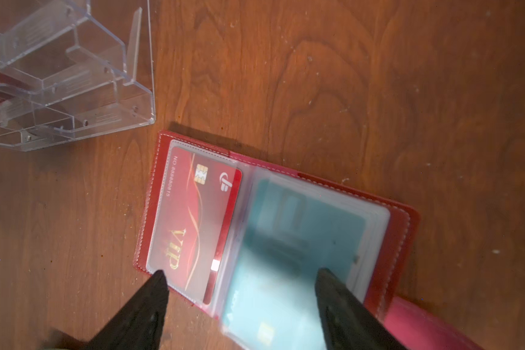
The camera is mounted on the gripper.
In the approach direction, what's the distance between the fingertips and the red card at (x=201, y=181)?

Looks like 2.0in.

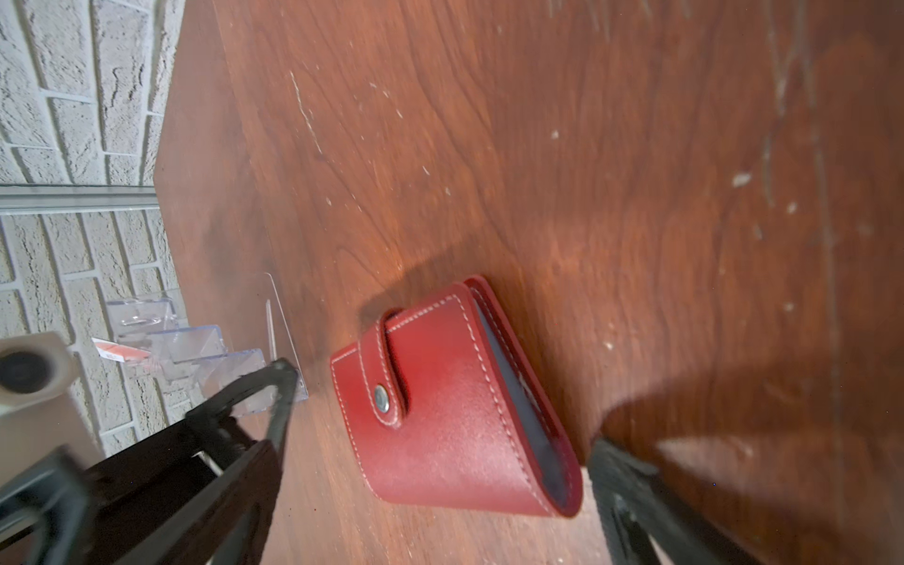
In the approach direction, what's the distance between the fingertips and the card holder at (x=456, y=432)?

Looks like 0.4in.

